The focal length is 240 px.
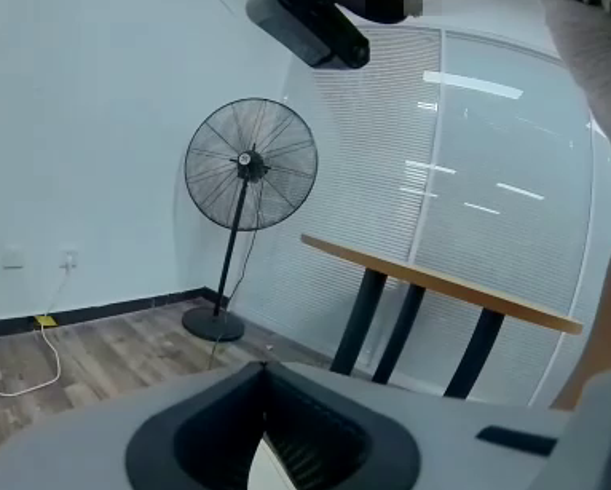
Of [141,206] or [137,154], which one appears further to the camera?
[141,206]

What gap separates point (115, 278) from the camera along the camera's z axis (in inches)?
43.41

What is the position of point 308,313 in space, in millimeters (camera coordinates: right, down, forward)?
(29, 486, 1676)

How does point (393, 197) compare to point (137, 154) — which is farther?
point (393, 197)

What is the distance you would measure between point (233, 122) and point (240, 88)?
25.22 inches

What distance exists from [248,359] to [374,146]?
61.50 inches

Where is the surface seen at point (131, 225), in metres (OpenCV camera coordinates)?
(-0.974, -0.114, 1.139)

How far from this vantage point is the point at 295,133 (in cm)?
135.8

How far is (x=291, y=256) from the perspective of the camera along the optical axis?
1.724m

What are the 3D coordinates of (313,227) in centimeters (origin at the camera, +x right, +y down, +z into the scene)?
(5.7, -12.3, 168.7)

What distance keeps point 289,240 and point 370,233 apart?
1.854ft

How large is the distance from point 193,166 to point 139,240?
547mm

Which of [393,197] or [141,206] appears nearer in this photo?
[141,206]

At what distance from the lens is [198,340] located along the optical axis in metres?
1.257

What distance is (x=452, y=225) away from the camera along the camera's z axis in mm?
1419

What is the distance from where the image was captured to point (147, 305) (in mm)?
1352

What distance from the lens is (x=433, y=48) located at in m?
1.416

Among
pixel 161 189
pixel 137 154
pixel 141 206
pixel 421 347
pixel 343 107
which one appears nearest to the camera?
pixel 137 154

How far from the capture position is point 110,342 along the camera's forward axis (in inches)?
35.73

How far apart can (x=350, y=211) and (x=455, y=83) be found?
3.855ft

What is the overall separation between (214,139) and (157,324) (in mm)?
1174

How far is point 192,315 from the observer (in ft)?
4.797

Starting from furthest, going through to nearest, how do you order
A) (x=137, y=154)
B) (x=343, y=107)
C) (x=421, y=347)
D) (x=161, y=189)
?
(x=343, y=107) → (x=421, y=347) → (x=161, y=189) → (x=137, y=154)
